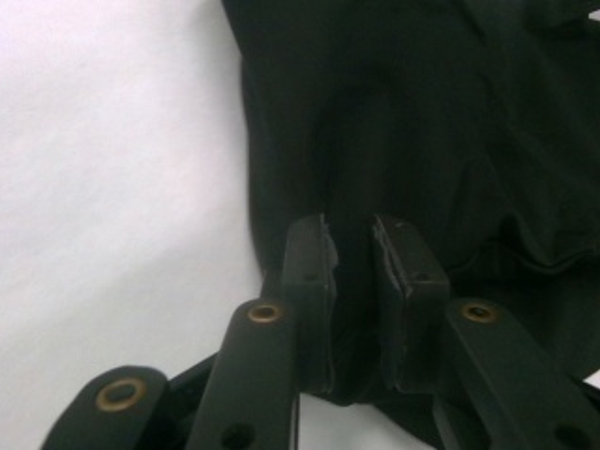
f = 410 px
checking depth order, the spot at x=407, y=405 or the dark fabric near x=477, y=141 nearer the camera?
the spot at x=407, y=405
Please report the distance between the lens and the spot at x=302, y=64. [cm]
17 cm
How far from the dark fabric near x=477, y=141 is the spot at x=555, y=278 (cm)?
7 cm
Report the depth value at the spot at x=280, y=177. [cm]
14 cm
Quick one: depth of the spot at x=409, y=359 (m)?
0.08 m
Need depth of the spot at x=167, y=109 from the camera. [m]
0.15 m
